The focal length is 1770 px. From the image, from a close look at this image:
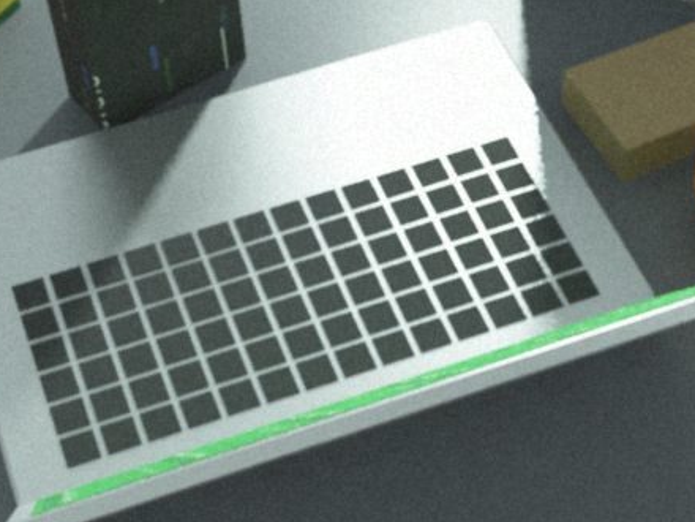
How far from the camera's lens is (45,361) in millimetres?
832

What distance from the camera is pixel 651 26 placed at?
974 mm

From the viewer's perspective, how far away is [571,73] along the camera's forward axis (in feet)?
3.013

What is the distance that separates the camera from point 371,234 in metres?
0.873

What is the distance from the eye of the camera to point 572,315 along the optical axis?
837 millimetres

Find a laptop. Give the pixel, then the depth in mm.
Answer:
(286,274), 859 mm

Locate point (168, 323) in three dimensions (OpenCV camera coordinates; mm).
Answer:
(-86, 30, 843)

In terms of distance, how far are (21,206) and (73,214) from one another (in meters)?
0.028

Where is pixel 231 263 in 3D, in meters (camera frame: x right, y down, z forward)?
(-0.057, 0.001, 0.865)

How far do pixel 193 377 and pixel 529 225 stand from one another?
184 mm

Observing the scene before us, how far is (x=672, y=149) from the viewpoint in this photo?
0.901m

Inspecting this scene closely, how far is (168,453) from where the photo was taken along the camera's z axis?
79.9cm

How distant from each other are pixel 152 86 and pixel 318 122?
9.2 cm

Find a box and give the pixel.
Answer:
[678, 90]

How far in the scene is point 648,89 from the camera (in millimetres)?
909
